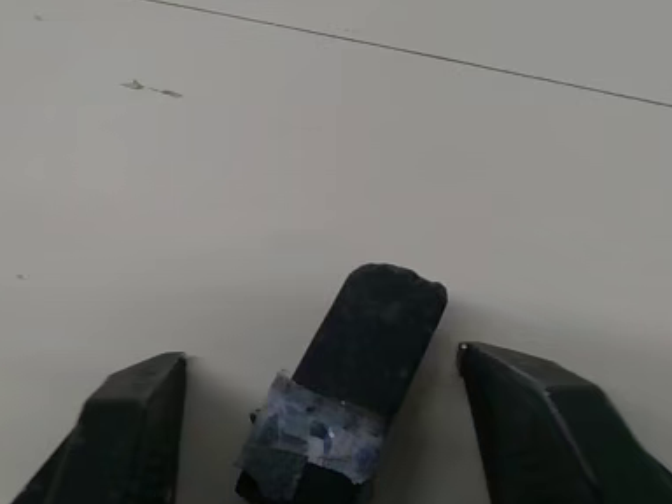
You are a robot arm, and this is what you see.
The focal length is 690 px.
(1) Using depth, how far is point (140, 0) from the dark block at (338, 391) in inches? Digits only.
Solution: 3.9
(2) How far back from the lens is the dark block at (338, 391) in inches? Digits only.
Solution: 3.5
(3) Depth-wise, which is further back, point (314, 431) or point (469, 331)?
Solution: point (469, 331)
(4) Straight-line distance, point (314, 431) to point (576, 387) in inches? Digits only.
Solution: 1.2
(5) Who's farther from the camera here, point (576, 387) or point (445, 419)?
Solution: point (445, 419)
